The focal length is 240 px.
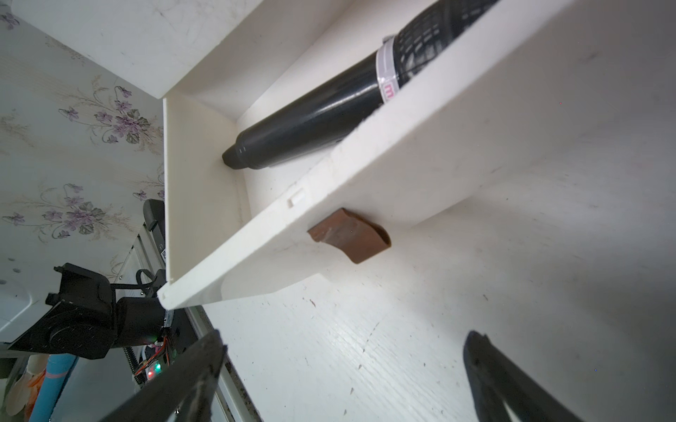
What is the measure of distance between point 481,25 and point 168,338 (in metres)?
0.461

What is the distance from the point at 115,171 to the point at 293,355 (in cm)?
57.4

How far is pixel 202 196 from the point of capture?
0.530 feet

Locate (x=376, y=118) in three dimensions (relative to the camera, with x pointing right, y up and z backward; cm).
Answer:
(1.0, 2.3, -6.3)

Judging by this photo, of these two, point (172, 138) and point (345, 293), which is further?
point (345, 293)

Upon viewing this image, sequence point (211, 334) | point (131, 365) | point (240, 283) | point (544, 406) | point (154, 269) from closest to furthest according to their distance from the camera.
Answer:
point (544, 406) → point (211, 334) → point (240, 283) → point (131, 365) → point (154, 269)

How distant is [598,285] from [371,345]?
0.489 feet

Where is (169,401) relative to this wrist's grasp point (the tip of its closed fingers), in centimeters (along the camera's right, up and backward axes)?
(-4.9, 0.0, 2.8)

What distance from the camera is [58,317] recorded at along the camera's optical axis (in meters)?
0.259

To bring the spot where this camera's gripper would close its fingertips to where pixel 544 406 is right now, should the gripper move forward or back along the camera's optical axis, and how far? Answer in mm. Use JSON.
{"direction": "back", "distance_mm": 34}

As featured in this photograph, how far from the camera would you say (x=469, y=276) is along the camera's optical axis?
170mm

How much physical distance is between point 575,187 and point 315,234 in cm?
17.3

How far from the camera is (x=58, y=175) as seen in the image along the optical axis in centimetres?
46.5

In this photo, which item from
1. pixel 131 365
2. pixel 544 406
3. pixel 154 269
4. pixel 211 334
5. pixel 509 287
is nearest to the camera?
pixel 544 406

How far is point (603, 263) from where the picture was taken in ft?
0.445

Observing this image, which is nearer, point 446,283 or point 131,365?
point 446,283

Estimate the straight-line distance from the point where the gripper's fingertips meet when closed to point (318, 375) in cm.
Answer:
14.9

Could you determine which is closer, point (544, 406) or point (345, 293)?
point (544, 406)

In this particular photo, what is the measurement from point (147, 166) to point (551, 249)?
0.728m

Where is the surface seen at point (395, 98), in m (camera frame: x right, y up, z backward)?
(0.014, 0.026, -0.060)

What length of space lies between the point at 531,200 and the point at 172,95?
261 mm

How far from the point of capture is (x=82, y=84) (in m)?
0.455

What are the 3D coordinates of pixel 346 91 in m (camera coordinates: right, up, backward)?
(0.003, 0.058, -0.125)

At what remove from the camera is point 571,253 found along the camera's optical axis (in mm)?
144

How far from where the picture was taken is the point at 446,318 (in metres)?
0.171

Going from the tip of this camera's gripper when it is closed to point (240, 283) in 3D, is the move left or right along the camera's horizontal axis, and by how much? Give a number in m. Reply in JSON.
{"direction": "left", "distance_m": 0.050}

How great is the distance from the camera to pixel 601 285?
134 millimetres
